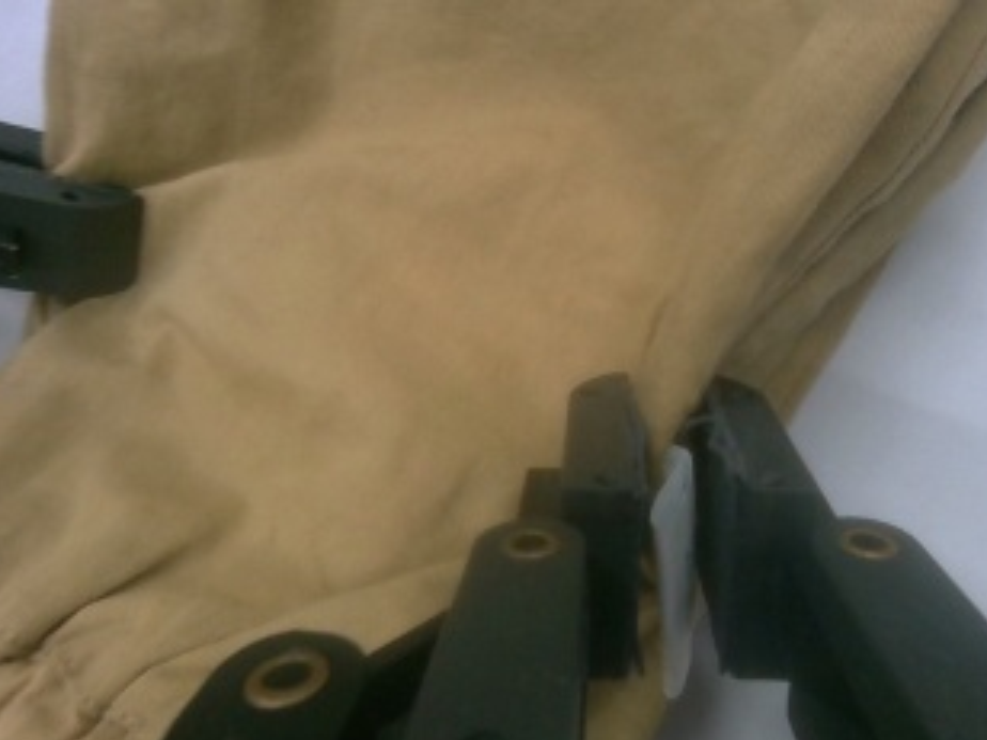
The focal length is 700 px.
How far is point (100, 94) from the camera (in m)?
0.117
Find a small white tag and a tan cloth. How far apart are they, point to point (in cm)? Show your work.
Small white tag: pixel (677, 562), depth ≈ 8.3 cm
Tan cloth: pixel (402, 273), depth ≈ 11.2 cm
Offset in the image plane ≈ 5.6 cm
Depth offset = 11.2 - 8.3 = 2.9 cm
Total distance = √(offset in the image plane² + depth offset²) = √(5.6² + 2.9²) = 6.3 cm
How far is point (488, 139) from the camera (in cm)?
11.4
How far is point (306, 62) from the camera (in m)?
0.129
